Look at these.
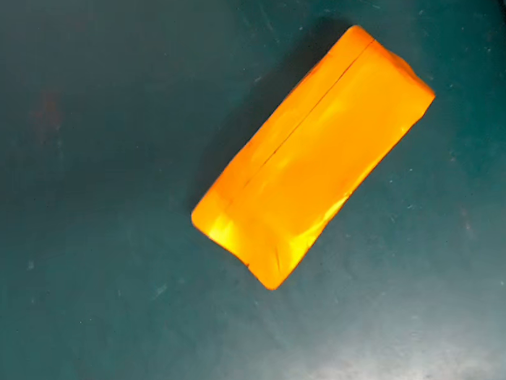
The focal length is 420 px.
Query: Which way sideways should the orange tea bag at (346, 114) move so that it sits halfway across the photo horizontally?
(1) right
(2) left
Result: (2) left
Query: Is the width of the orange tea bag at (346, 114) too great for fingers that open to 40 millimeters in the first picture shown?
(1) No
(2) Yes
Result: (2) Yes
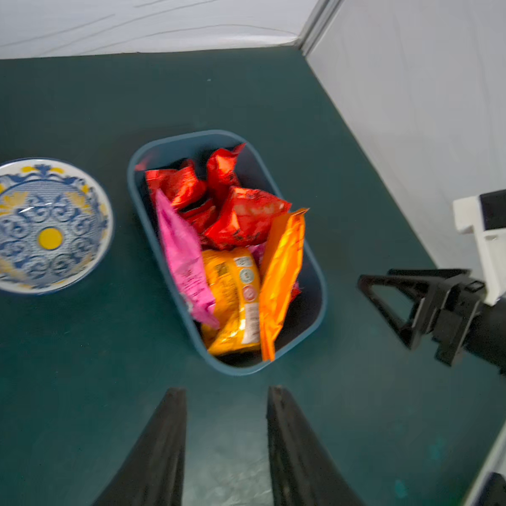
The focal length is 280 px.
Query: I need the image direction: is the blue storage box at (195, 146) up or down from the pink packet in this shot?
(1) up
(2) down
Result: (1) up
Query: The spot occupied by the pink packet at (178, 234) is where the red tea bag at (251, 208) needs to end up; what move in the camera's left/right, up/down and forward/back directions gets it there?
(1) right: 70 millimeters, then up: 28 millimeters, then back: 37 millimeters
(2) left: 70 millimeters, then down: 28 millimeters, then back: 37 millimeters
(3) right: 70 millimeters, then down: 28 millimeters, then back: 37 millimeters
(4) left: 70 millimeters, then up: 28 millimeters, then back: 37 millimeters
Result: (2) left: 70 millimeters, then down: 28 millimeters, then back: 37 millimeters
